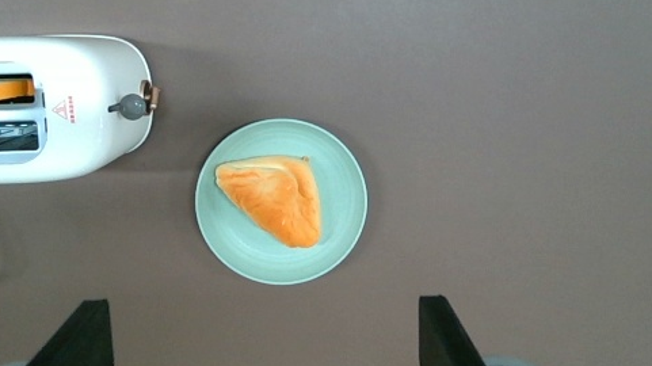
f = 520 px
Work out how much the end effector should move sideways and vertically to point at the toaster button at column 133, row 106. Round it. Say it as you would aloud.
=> left six inches, up one inch
